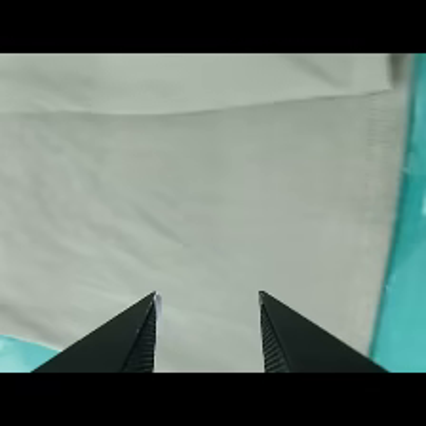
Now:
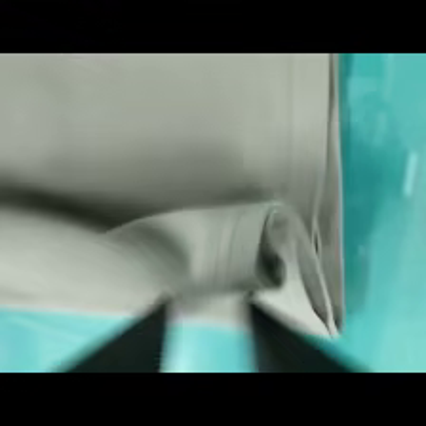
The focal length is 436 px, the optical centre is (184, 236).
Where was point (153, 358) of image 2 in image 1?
on the gripper
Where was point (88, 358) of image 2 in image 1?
on the gripper
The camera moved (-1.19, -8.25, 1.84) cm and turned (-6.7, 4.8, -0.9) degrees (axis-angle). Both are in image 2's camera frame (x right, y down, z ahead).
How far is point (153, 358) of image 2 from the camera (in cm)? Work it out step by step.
Same point in image 1: it moves with the camera, so can't triangulate
Depth ≈ 12.1 cm
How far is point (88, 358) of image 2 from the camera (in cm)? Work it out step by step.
Same point in image 1: it moves with the camera, so can't triangulate
Depth ≈ 11.3 cm
